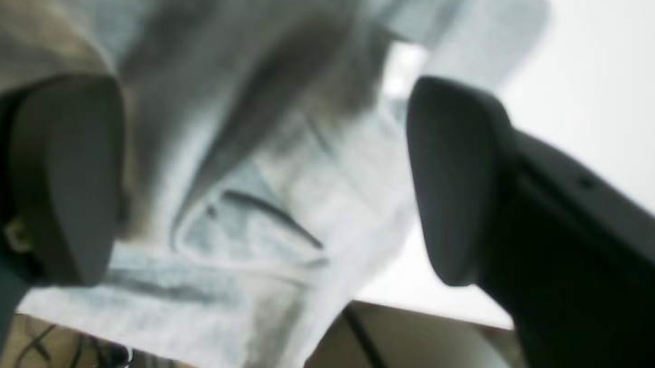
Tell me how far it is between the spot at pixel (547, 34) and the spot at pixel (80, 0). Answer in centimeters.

About 17.0 centimeters

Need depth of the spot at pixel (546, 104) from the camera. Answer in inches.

About 8.7 inches

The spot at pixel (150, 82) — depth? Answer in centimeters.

About 11.4 centimeters

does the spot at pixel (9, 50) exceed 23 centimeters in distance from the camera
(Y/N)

N

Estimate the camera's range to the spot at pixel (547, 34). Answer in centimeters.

About 19.9 centimeters

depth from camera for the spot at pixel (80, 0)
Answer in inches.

About 4.1 inches

